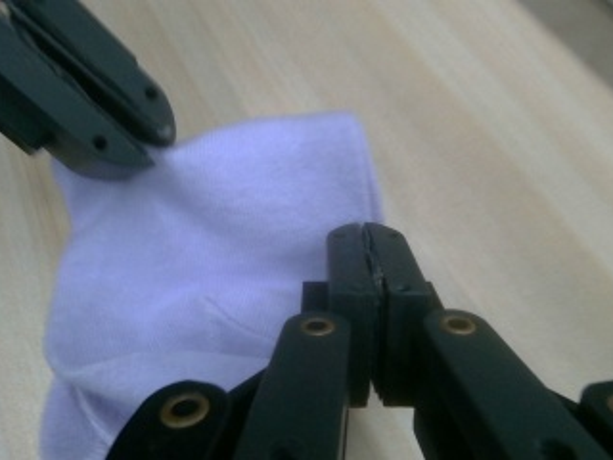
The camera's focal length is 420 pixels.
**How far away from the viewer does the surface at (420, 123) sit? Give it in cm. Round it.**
15

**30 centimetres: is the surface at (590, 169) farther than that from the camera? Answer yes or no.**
No.

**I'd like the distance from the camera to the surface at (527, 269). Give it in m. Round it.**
0.13

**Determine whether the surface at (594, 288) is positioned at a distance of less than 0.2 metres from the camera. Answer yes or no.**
Yes.

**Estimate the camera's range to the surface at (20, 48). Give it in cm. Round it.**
8

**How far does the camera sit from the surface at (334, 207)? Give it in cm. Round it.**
10

